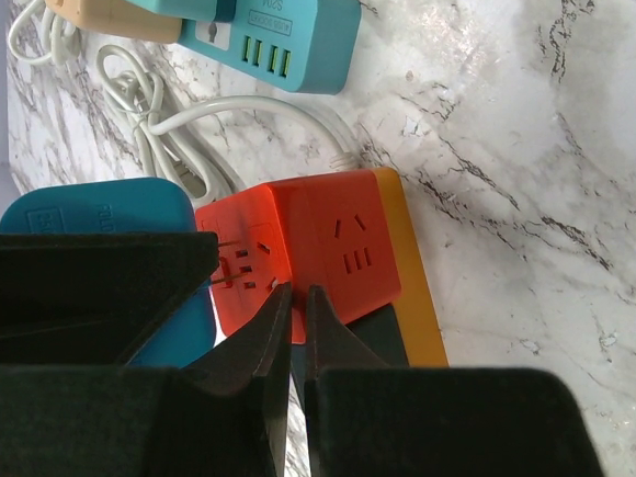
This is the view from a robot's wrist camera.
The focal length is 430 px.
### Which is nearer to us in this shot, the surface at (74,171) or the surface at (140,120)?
the surface at (140,120)

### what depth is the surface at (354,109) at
about 22.7 centimetres

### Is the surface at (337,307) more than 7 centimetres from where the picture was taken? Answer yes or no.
yes

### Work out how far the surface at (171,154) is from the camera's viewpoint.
about 33.6 centimetres

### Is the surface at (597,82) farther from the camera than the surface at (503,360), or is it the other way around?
the surface at (503,360)

